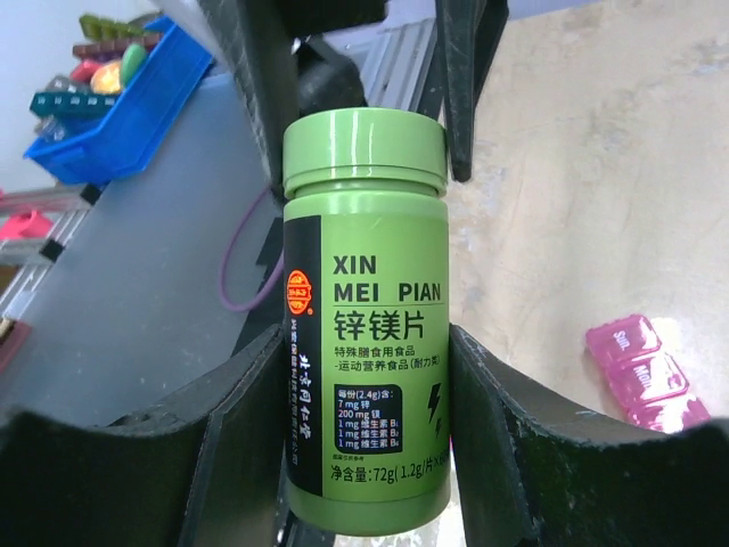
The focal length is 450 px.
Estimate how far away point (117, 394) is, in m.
0.458
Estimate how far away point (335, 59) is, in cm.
38.7
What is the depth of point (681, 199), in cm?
34.8
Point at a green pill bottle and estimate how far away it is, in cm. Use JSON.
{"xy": [366, 217], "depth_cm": 11.0}
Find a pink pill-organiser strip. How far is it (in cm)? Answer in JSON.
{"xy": [649, 384], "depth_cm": 26.8}
